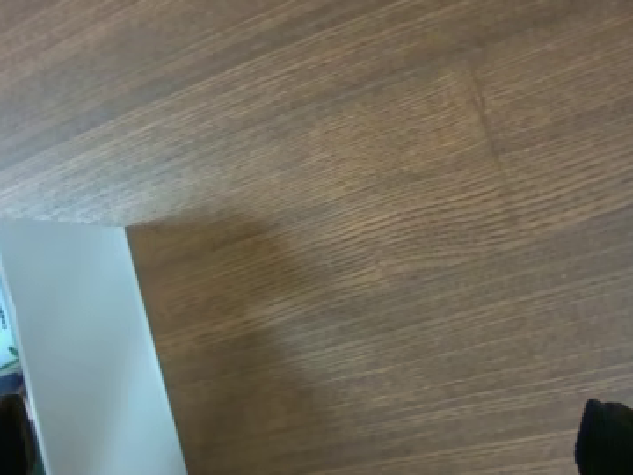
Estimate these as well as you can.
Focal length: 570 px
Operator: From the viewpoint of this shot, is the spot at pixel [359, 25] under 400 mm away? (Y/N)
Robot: Y.
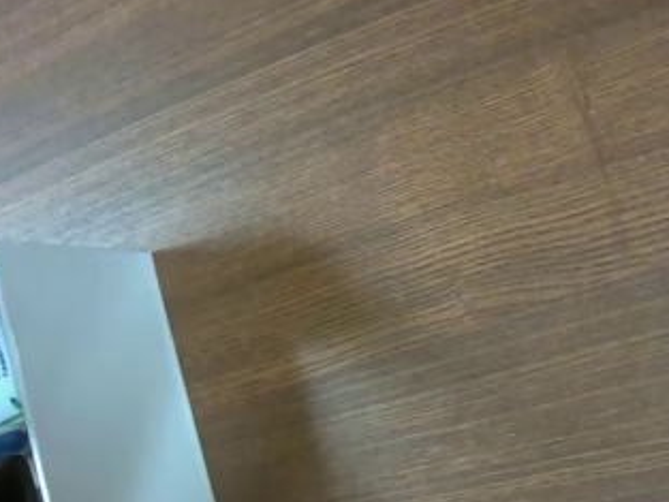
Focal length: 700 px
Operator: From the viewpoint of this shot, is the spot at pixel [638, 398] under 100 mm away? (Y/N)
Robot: N.
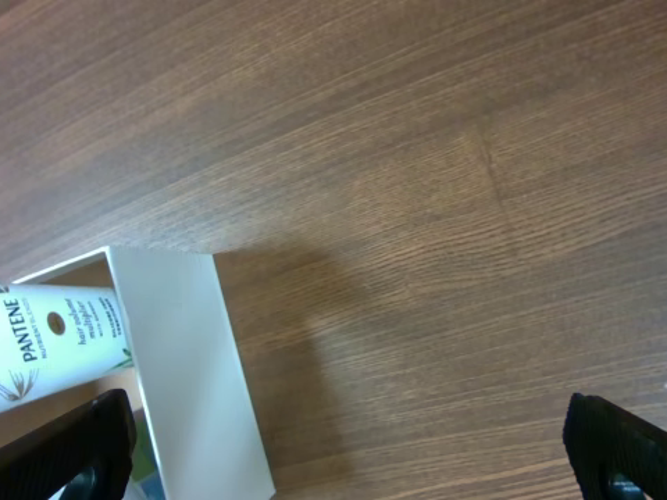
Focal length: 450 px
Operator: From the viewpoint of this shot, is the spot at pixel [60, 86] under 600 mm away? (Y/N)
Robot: Y.
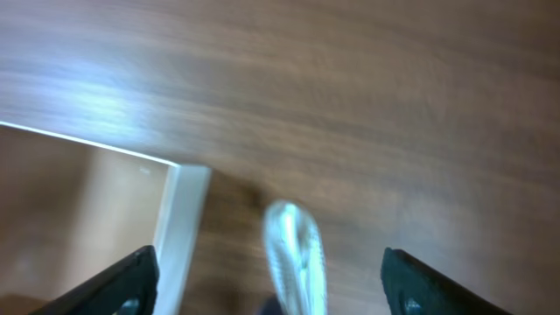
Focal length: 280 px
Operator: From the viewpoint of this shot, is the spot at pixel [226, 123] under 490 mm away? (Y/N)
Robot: Y.
